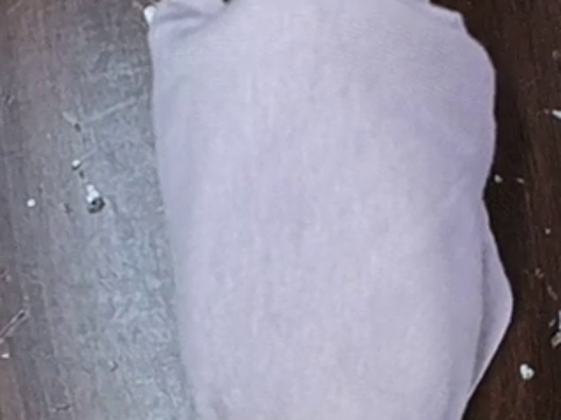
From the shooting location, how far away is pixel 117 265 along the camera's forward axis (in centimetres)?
11.5

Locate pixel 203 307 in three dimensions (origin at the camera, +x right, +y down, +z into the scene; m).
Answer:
(-0.011, 0.014, 0.085)

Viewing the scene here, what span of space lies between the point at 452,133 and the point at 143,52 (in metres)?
0.066

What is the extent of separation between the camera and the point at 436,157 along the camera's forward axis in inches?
3.12

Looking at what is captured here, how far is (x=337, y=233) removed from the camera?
79 mm

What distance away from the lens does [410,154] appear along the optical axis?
0.259 ft

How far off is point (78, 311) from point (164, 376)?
0.022m

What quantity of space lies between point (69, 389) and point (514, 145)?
0.101m

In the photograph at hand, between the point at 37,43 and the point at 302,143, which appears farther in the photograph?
the point at 37,43

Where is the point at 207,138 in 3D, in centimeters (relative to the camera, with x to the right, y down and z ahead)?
(-1.0, -1.0, 8.5)

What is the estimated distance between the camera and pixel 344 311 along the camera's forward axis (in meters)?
0.079

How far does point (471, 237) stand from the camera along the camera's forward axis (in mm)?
81

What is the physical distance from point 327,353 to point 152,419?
0.053 meters

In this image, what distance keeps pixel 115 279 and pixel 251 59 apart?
0.055 m

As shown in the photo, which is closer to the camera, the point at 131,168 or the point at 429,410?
the point at 429,410

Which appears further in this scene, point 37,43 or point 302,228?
point 37,43

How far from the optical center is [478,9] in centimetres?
10.8

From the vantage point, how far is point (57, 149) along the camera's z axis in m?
0.117

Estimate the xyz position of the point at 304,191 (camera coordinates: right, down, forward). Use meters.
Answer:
(0.003, -0.002, 0.081)

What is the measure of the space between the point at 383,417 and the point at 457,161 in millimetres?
37

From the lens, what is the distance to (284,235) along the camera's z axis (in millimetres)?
81
